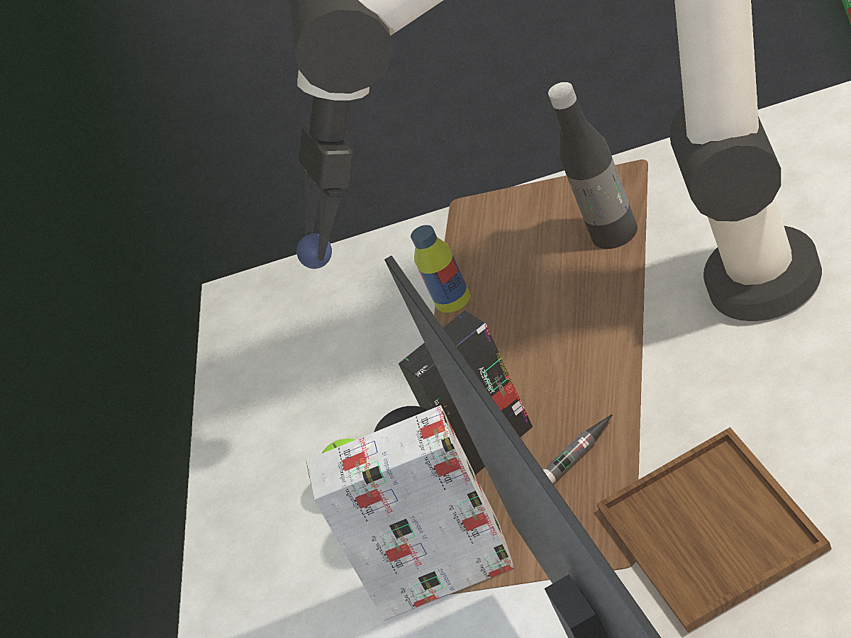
* **the bottle at pixel (x=439, y=270) depth value:** 243 cm
* **the ball at pixel (x=311, y=252) depth value:** 219 cm
* **the tray at pixel (x=712, y=529) depth value:** 206 cm
* **the marker at pixel (x=574, y=451) depth value:** 219 cm
